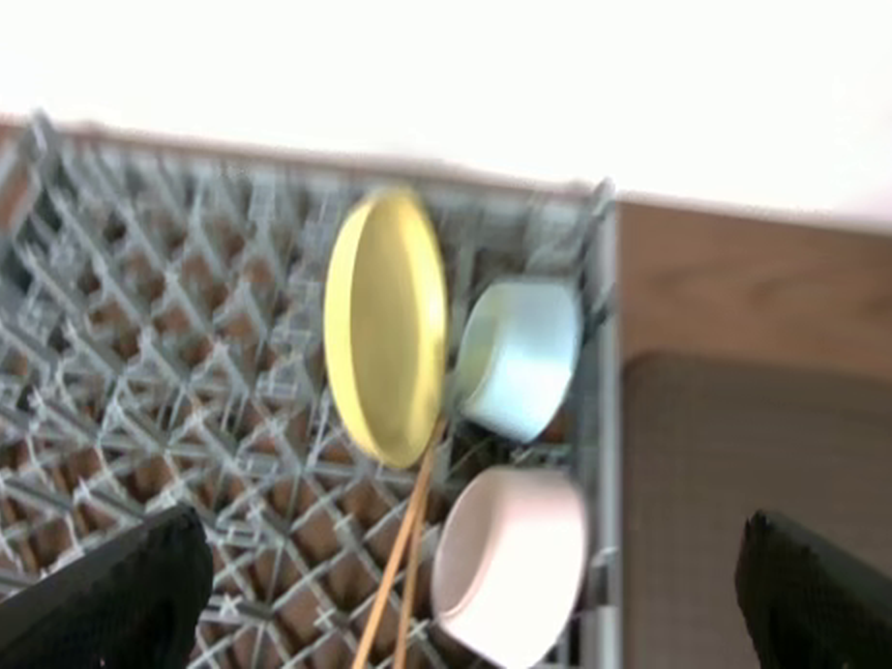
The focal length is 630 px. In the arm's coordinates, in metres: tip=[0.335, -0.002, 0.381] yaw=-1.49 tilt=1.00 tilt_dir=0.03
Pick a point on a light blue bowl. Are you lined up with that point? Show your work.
Light blue bowl: pixel (517, 352)
Where the gripper would land, going straight down: (420, 666)
Error right in the picture ≈ 0.053 m
Error up in the picture ≈ 0.172 m
Picture right, in the arm's axes = (cos(yaw), sin(yaw)) = (cos(-1.49), sin(-1.49)) = (0.081, -0.997)
Picture up, in the arm's axes = (-sin(yaw), cos(yaw)) = (0.997, 0.081)
Move = error right × picture right + error up × picture up = 0.053 × (0.081, -0.997) + 0.172 × (0.997, 0.081) = (0.176, -0.039) m
Target = tip + move = (0.335, -0.002) + (0.176, -0.039) = (0.511, -0.041) m
Distance to move = √(0.176² + (-0.039)²) = 0.180 m
Lined up (within 0.02 m)? 0.180 ≥ 0.02, so no
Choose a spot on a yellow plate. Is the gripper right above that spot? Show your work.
Yellow plate: pixel (387, 325)
Where the gripper would land, going straight down: (420, 666)
Error right in the picture ≈ -0.032 m
Error up in the picture ≈ 0.202 m
Picture right, in the arm's axes = (cos(yaw), sin(yaw)) = (cos(-1.49), sin(-1.49)) = (0.081, -0.997)
Picture up, in the arm's axes = (-sin(yaw), cos(yaw)) = (0.997, 0.081)
Move = error right × picture right + error up × picture up = -0.032 × (0.081, -0.997) + 0.202 × (0.997, 0.081) = (0.199, 0.048) m
Target = tip + move = (0.335, -0.002) + (0.199, 0.048) = (0.534, 0.046) m
Distance to move = √(0.199² + 0.048²) = 0.205 m
Lined up (within 0.02 m)? 0.205 ≥ 0.02, so no
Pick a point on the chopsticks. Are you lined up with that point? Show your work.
Chopsticks: pixel (397, 552)
Where the gripper would land, going straight down: (420, 666)
Error right in the picture ≈ -0.018 m
Error up in the picture ≈ 0.070 m
Picture right, in the arm's axes = (cos(yaw), sin(yaw)) = (cos(-1.49), sin(-1.49)) = (0.081, -0.997)
Picture up, in the arm's axes = (-sin(yaw), cos(yaw)) = (0.997, 0.081)
Move = error right × picture right + error up × picture up = -0.018 × (0.081, -0.997) + 0.070 × (0.997, 0.081) = (0.068, 0.024) m
Target = tip + move = (0.335, -0.002) + (0.068, 0.024) = (0.403, 0.022) m
Distance to move = √(0.068² + 0.024²) = 0.072 m
Lined up (within 0.02 m)? 0.072 ≥ 0.02, so no
